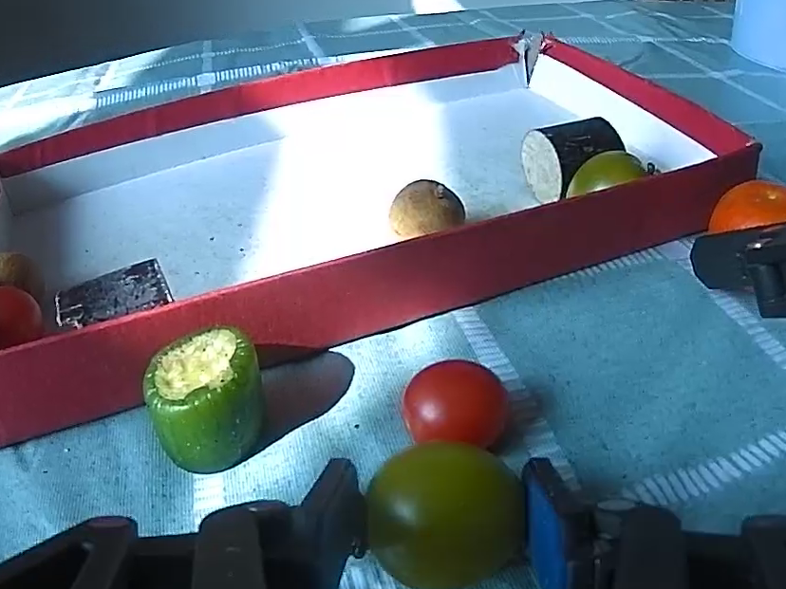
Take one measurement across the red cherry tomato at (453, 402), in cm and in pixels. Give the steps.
Real span: about 2.8 cm
Edge pixels: (403, 398), (509, 407)
Span in pixels = sqrt((509 - 403)^2 + (407 - 398)^2) = 106 px
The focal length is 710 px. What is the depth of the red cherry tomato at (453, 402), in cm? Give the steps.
Distance from the camera = focal length * real span / span in pixels = 710 * 2.8 / 106 = 18.8 cm
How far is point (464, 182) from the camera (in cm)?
32.3
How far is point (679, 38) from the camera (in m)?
0.579
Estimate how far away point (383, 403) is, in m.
0.205
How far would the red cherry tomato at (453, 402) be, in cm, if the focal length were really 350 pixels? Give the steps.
Distance from the camera = focal length * real span / span in pixels = 350 * 2.8 / 106 = 9.2 cm
